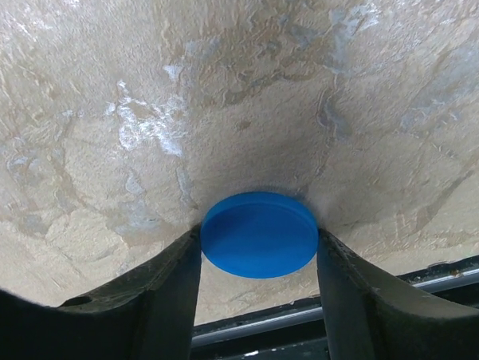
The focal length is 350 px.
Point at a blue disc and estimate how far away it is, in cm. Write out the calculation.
Location: (259, 236)
Opposite edges: (201, 235), (317, 235)
Span in the image = 317 - 201 = 116 px
Physical span ≈ 4.7 cm
Distance = focal length * physical span / span in the image = 350 * 4.7 / 116 = 14.2 cm
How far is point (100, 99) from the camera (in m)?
0.11
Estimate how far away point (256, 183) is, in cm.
13.0
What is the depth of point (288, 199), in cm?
13.4
